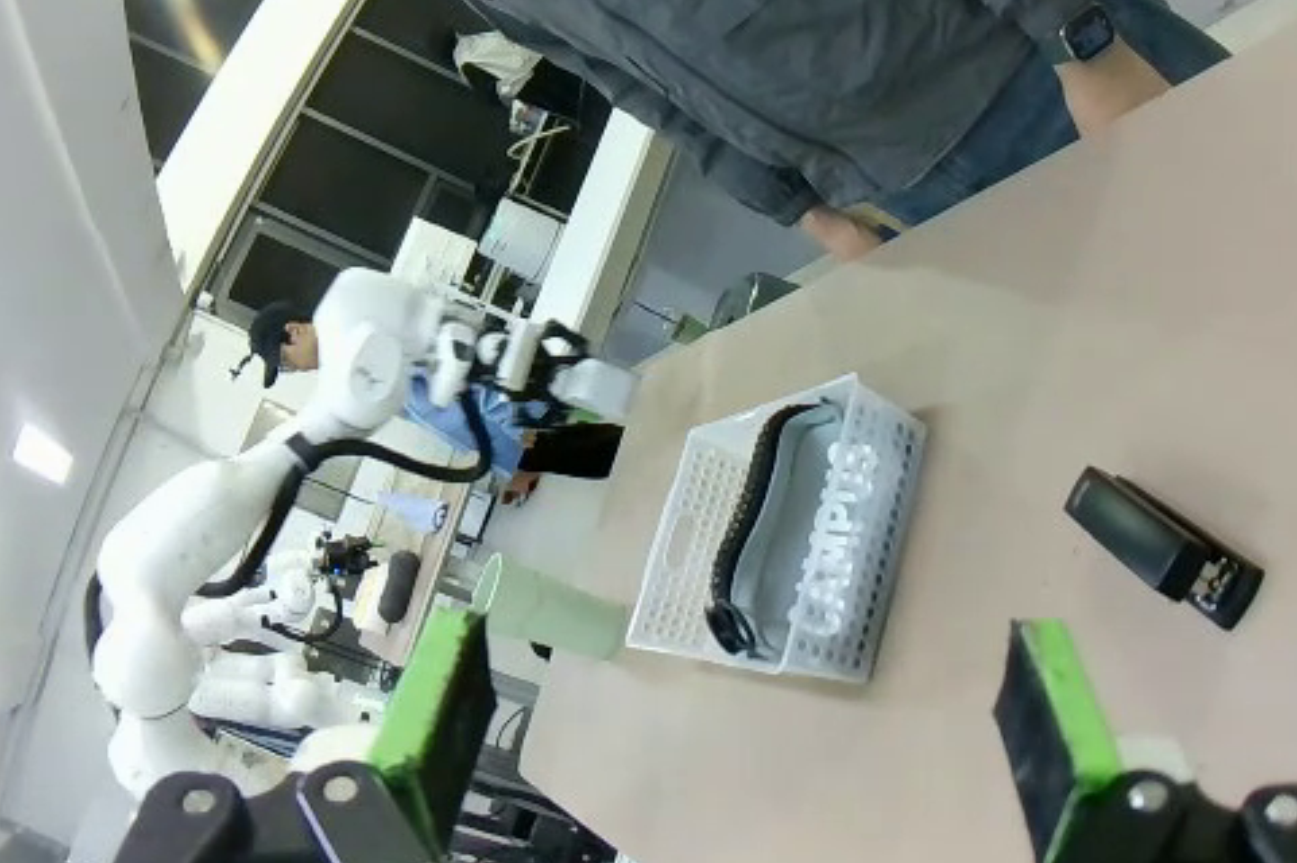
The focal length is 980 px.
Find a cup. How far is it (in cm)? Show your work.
Pixel: (532, 605)
Endpoints: (478, 585), (622, 646)
Size in the image = √((622 − 478)² + (646 − 585)²) = 156 px
Actual size ≈ 17.1 cm
Distance = focal length × actual size ÷ size in the image = 980 × 17.1 ÷ 156 = 107.4 cm
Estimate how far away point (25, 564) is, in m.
3.575
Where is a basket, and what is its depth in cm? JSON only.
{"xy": [837, 613], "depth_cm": 62.8}
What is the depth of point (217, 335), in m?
5.023
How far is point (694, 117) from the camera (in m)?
0.920
